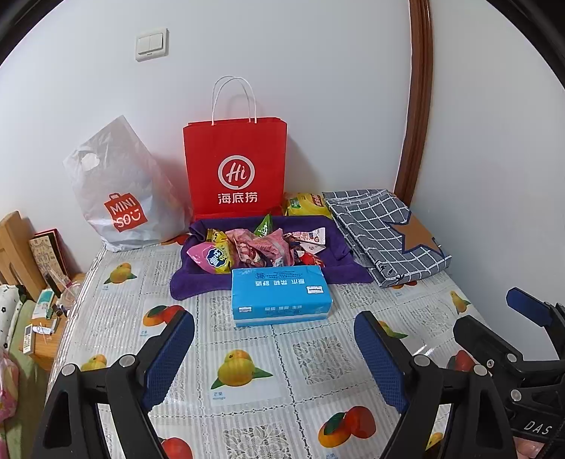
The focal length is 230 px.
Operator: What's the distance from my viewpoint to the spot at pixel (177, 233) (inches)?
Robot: Approximately 21.3 inches.
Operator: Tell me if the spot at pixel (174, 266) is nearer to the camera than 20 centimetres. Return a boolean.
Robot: False
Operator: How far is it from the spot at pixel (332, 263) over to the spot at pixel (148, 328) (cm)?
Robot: Approximately 38.1 centimetres.
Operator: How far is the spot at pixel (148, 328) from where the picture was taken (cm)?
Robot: Approximately 31.5 centimetres.
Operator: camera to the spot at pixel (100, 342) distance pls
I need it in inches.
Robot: Approximately 10.6 inches.
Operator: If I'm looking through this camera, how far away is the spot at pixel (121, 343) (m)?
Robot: Approximately 0.278 metres.
